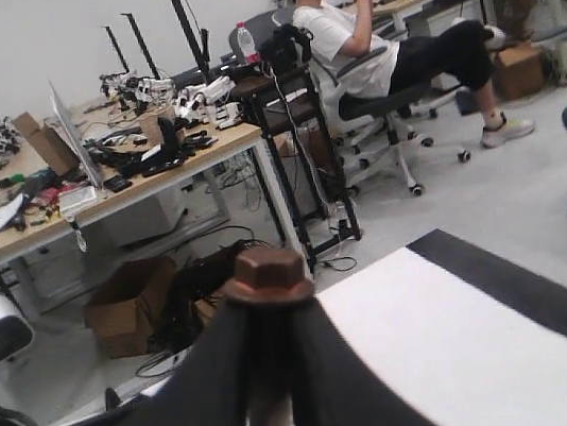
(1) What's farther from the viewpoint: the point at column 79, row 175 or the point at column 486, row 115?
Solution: point at column 486, row 115
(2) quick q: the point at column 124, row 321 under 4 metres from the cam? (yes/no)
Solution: yes
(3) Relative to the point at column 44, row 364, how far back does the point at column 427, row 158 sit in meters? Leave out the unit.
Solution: 0.54
